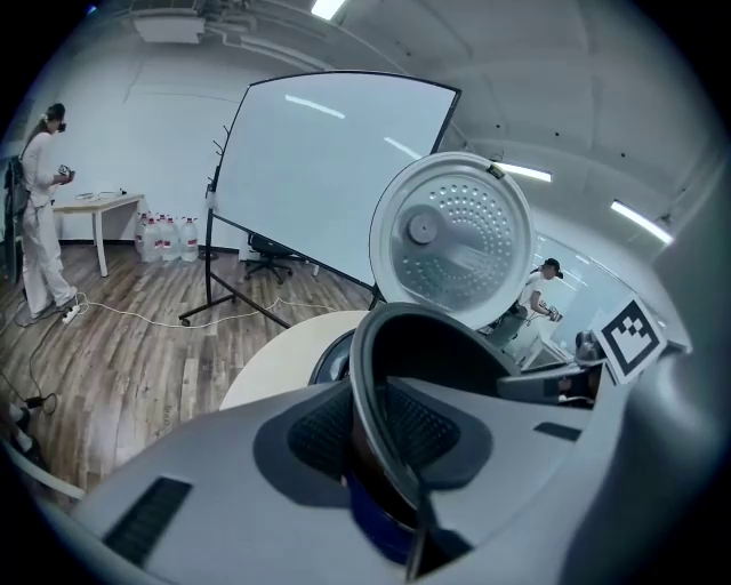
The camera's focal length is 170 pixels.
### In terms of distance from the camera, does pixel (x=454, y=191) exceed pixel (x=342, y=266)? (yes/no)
no

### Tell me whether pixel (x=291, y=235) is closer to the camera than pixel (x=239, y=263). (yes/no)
yes

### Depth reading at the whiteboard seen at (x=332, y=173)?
approximately 0.583 metres

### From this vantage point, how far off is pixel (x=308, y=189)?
approximately 0.628 metres

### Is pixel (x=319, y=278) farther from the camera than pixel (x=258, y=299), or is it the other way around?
pixel (x=319, y=278)

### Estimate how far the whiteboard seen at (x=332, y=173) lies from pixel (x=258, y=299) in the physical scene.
approximately 1.467 metres

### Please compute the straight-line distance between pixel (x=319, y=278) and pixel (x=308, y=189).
approximately 1.964 metres

